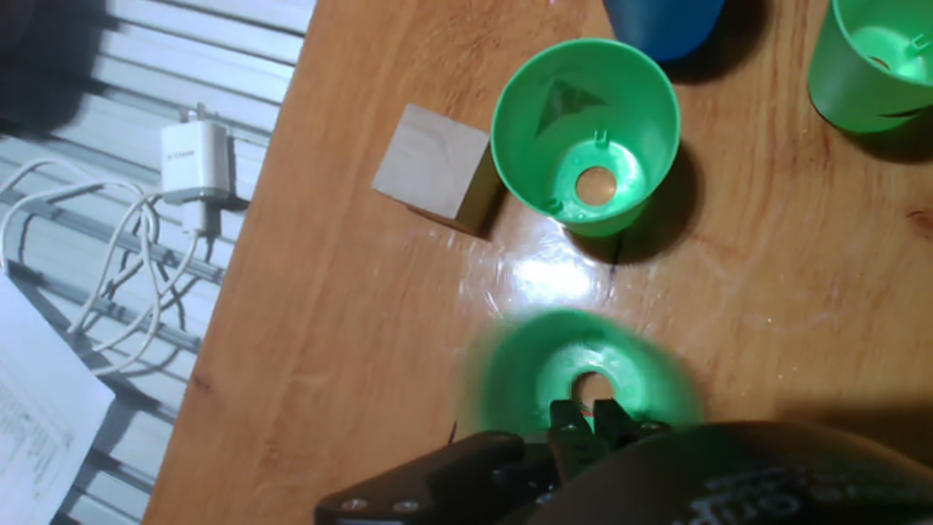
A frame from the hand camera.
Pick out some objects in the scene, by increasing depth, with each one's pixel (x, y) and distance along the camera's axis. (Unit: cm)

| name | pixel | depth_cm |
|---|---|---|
| wooden cube | [442, 168] | 32.5 |
| white charger | [196, 162] | 39.5 |
| white paper sheet | [53, 409] | 41.5 |

